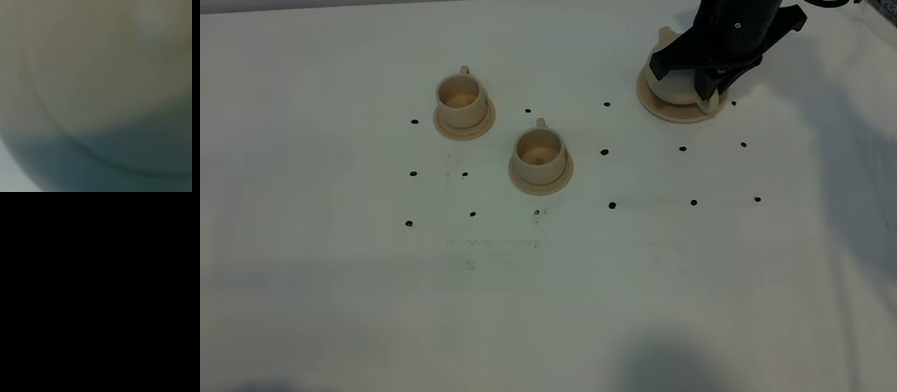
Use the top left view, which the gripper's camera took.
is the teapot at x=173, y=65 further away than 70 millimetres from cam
yes
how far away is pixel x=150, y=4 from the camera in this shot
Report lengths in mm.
about 157 millimetres
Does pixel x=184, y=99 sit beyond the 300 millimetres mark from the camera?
no
